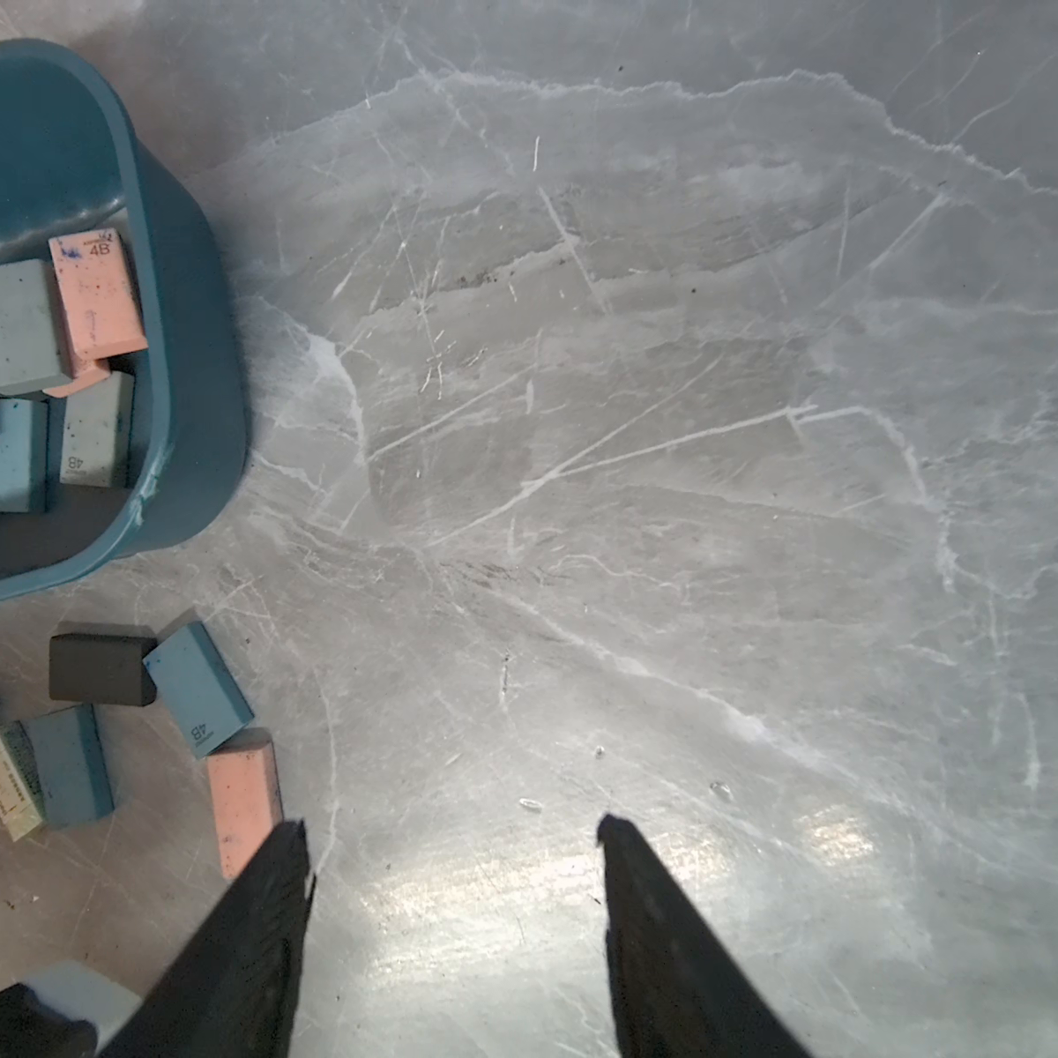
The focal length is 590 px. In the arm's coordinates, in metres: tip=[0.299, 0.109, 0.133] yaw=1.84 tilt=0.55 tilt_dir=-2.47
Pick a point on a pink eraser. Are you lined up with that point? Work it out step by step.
Pink eraser: at (106, 332)
Spot straight below the gripper: (536, 680)
Gap right in the image ≈ -0.159 m
Gap up in the image ≈ 0.119 m
Image right, in the arm's axes = (cos(yaw), sin(yaw)) = (cos(1.84), sin(1.84)) = (-0.266, 0.964)
Image up, in the arm's axes = (-sin(yaw), cos(yaw)) = (-0.964, -0.266)
Move = gap right · image right + gap up · image up = -0.159 · (-0.266, 0.964) + 0.119 · (-0.964, -0.266) = (-0.072, -0.185) m
New position = tip + move = (0.299, 0.109) + (-0.072, -0.185) = (0.227, -0.076) m
Length of the move = √((-0.072)² + (-0.185)²) = 0.199 m
Lined up (within 0.02 m)? 0.199 ≥ 0.02, so no
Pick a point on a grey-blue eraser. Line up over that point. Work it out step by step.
Grey-blue eraser: at (200, 692)
Spot straight below the gripper: (536, 680)
Gap right in the image ≈ -0.130 m
Gap up in the image ≈ -0.009 m
Image right, in the arm's axes = (cos(yaw), sin(yaw)) = (cos(1.84), sin(1.84)) = (-0.266, 0.964)
Image up, in the arm's axes = (-sin(yaw), cos(yaw)) = (-0.964, -0.266)
Move = gap right · image right + gap up · image up = -0.130 · (-0.266, 0.964) + (-0.009) · (-0.964, -0.266) = (0.043, -0.123) m
New position = tip + move = (0.299, 0.109) + (0.043, -0.123) = (0.342, -0.014) m
Length of the move = √(0.043² + (-0.123)²) = 0.130 m
Lined up before moving (within 0.02 m)? 0.130 ≥ 0.02, so no
